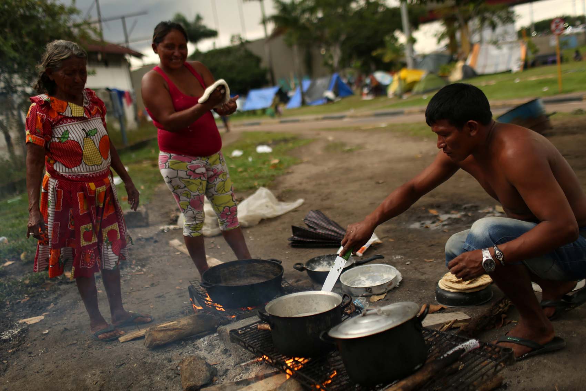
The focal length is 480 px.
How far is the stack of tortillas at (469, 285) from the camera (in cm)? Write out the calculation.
Edge pixels: (438, 280), (490, 284)
Physical span ≈ 34.1 cm
Span in pixels = √((490 - 438)² + (284 - 280)²) = 52 px
Distance from the camera = focal length · physical span / span in pixels = 480 · 34.1 / 52 = 314.8 cm
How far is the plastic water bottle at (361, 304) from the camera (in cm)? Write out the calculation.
Edge pixels: (352, 303), (369, 303)
Physical span ≈ 12.0 cm
Span in pixels = 369 - 352 = 17 px
Distance from the camera = focal length · physical span / span in pixels = 480 · 12.0 / 17 = 338.8 cm
